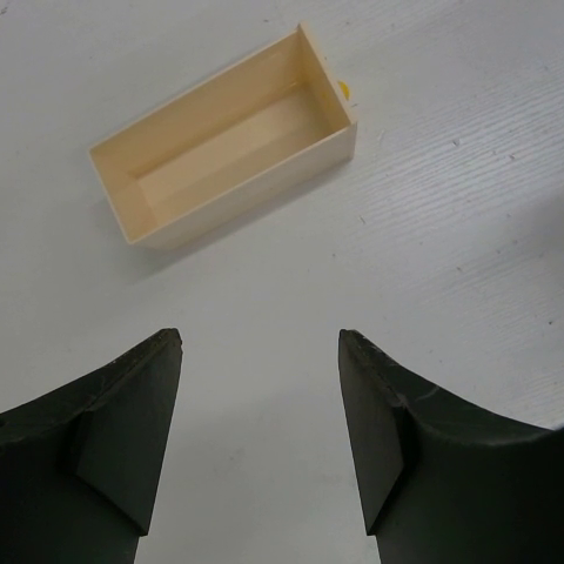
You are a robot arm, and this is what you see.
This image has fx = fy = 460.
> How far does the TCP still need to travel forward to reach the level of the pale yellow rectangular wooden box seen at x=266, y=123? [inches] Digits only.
9.7
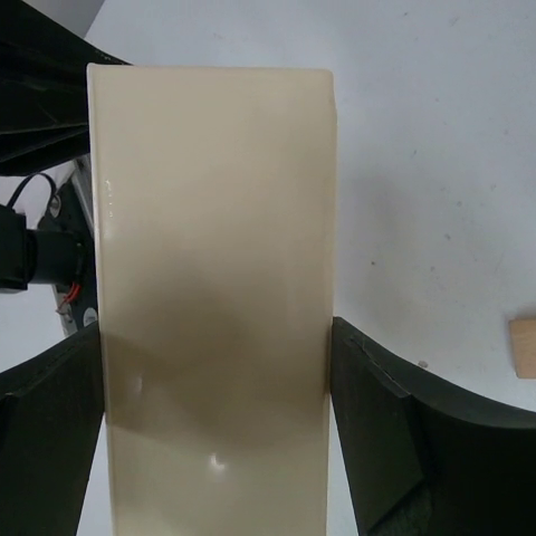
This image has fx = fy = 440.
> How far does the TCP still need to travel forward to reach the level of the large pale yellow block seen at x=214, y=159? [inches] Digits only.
1.1
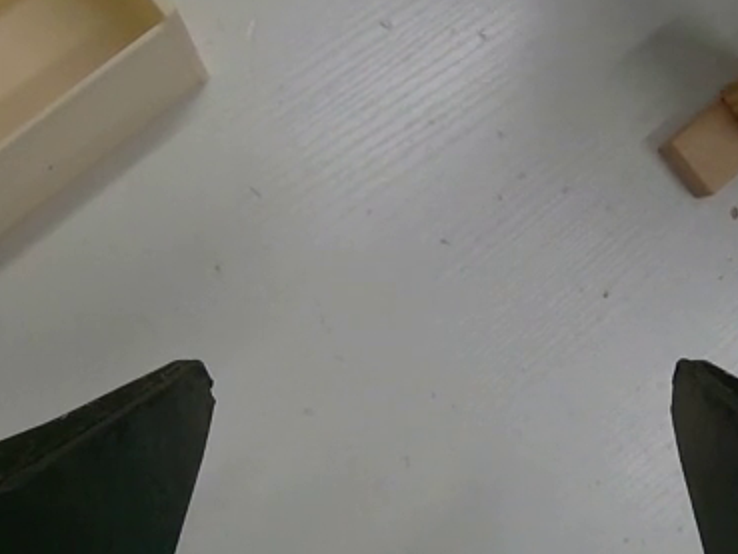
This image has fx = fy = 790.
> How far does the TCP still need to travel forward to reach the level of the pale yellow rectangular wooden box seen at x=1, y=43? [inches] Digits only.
7.3
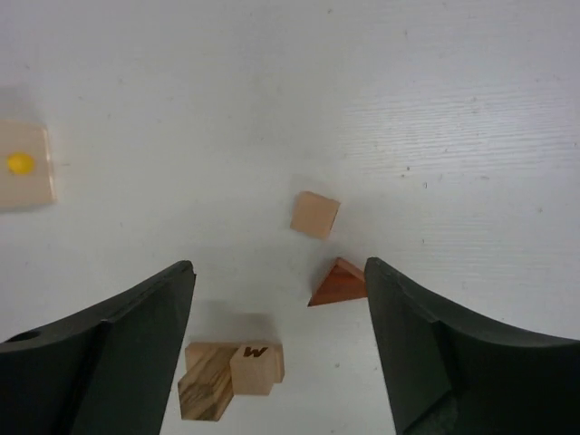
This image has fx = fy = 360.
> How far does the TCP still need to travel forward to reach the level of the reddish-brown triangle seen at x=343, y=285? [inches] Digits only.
2.2
